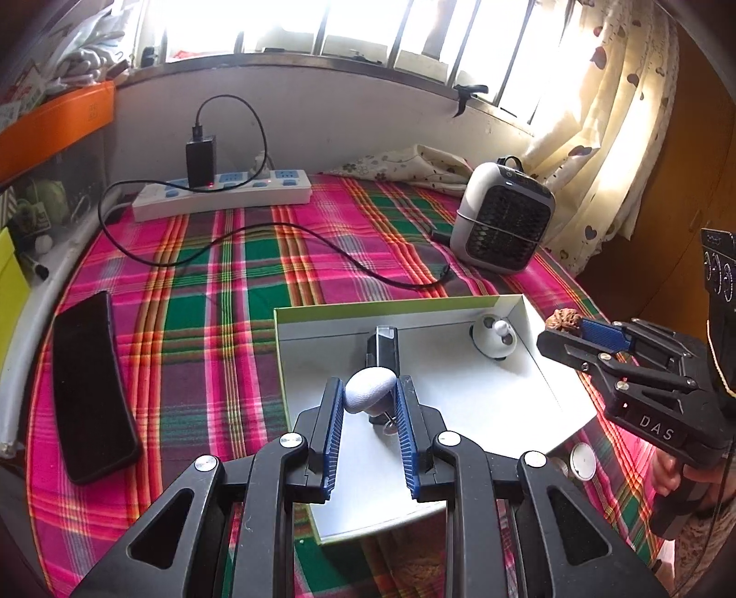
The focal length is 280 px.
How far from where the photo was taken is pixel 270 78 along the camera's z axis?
330 millimetres

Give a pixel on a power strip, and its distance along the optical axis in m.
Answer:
(221, 193), 0.303 m

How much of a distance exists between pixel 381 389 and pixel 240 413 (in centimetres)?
10.5

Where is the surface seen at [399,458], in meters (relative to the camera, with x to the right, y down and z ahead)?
(0.020, 0.093, 0.164)

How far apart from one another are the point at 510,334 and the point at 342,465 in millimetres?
183

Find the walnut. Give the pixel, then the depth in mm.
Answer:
(558, 319), 149 mm

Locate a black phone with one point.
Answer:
[89, 386]

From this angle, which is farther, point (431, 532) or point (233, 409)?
point (233, 409)

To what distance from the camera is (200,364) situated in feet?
0.581

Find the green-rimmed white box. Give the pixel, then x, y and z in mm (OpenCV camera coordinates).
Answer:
(547,382), at (176, 68, 232)

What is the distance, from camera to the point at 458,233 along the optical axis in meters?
0.318

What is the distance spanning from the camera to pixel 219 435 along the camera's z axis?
148 millimetres

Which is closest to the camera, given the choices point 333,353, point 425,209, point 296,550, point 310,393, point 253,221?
point 296,550

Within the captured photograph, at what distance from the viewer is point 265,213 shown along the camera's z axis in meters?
0.325

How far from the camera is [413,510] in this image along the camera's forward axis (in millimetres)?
140

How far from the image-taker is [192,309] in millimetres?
206

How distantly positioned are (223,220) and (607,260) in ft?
3.810

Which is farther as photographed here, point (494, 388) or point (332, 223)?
point (332, 223)

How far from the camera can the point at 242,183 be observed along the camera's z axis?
0.314 m

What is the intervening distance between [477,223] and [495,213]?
25mm

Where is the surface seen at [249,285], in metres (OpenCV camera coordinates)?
(-0.105, -0.024, 0.237)
